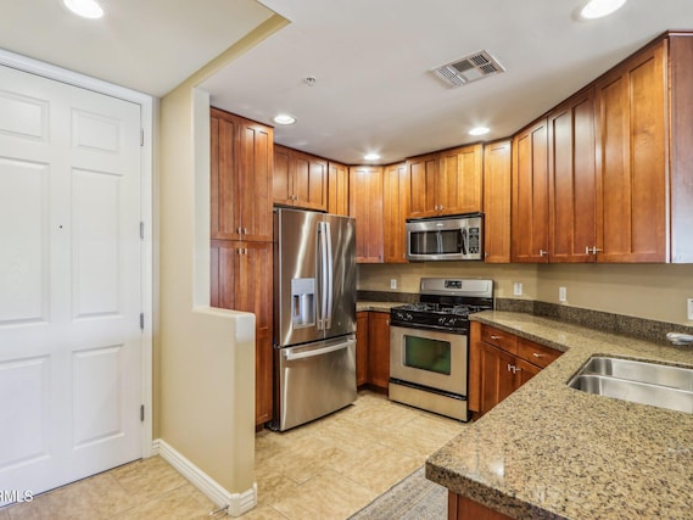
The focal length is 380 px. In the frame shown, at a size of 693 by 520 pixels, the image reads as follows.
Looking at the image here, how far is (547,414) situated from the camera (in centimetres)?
108

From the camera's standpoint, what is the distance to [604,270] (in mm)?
2562

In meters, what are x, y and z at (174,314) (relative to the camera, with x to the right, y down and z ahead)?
(-1.13, 0.36, 2.43)

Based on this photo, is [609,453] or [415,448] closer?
[609,453]

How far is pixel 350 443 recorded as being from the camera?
9.07 ft

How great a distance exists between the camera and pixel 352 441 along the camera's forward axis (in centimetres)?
281

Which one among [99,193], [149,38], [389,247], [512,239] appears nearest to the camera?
[149,38]

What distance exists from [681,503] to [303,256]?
259 cm

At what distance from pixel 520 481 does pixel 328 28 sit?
71.7 inches

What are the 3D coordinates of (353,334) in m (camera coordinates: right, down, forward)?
(0.06, 0.69, 3.50)

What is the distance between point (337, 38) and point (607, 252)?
184 centimetres

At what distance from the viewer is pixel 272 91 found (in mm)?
2334

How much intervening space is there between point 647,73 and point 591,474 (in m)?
1.97

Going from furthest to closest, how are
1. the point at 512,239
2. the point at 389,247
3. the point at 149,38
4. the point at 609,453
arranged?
the point at 389,247 > the point at 512,239 > the point at 149,38 > the point at 609,453

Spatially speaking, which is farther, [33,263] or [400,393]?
[400,393]

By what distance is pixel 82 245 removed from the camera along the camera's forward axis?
2248 millimetres

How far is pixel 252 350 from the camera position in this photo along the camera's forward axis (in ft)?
6.63

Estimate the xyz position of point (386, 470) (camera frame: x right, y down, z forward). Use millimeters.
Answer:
(254, 1349, 2411)

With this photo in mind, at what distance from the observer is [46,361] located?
2129 millimetres

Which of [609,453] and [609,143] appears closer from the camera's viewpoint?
[609,453]

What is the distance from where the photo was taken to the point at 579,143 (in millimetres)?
2340

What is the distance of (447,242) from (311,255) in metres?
1.30

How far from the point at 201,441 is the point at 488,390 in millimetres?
2136
